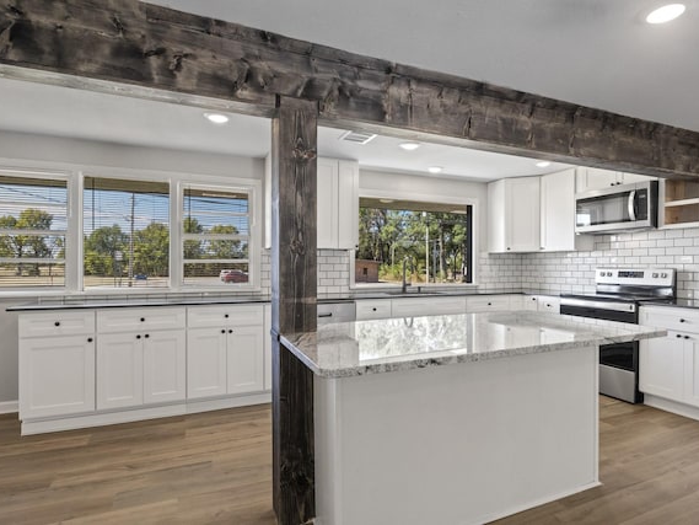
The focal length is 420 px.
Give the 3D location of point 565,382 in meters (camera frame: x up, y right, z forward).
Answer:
(-0.64, 1.16, 2.23)

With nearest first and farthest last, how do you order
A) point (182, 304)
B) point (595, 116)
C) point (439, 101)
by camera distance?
point (439, 101) < point (595, 116) < point (182, 304)

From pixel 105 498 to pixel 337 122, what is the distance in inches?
93.8

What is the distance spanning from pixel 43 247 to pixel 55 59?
265 centimetres

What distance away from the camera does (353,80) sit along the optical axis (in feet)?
7.23

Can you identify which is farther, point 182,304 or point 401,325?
point 182,304

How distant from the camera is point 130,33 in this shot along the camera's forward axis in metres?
1.80

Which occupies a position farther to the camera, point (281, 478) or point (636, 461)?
point (636, 461)

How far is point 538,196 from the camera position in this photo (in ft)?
16.4

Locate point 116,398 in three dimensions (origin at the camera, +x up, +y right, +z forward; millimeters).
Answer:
(-1080, -1846, 3380)

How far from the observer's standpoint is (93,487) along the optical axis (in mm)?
2436

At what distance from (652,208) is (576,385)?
2.52 metres

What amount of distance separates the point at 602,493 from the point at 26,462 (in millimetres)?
3484

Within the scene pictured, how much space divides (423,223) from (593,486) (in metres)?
3.46

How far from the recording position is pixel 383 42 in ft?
6.70

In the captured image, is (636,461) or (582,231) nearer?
(636,461)

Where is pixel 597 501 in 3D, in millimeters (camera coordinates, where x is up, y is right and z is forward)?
(-1258, 1311, 2196)

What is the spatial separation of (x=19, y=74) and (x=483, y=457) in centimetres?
263

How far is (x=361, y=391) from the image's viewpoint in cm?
177

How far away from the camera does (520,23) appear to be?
1.87 m

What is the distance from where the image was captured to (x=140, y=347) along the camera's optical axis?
346 centimetres

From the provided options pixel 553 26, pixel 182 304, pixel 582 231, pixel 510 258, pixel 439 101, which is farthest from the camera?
pixel 510 258

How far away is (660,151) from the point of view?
129 inches
